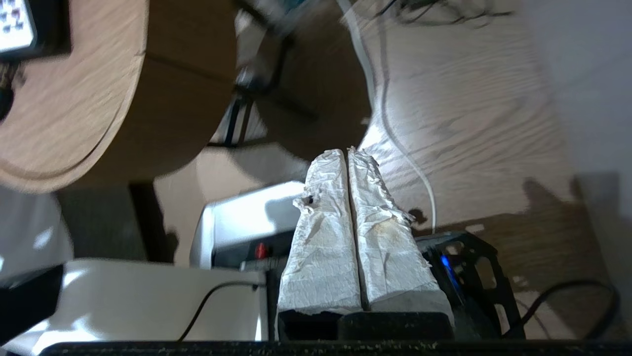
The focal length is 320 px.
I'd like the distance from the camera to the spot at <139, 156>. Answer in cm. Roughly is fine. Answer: 39 centimetres
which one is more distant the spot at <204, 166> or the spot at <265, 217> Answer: the spot at <204, 166>
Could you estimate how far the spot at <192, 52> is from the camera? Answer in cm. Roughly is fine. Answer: 37 centimetres
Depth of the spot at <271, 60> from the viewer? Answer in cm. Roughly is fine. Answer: 92 centimetres
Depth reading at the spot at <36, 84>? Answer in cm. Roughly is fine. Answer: 37 centimetres
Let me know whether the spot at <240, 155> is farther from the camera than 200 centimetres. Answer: no
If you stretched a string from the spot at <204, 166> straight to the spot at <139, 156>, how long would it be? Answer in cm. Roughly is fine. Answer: 68 centimetres
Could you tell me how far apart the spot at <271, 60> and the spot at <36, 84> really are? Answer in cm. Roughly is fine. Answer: 62 centimetres
